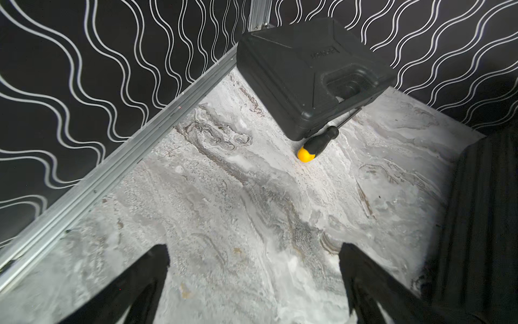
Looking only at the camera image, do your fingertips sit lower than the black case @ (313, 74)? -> Yes.
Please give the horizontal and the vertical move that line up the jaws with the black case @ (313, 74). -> Approximately 3 in right and 3 in up.
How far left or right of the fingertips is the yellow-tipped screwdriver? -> 3 in right.
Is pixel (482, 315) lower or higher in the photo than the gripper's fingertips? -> In the photo, pixel (482, 315) appears lower than the gripper's fingertips.
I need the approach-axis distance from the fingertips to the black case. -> 9 in.
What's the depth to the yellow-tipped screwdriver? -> Its depth is about 11 in.
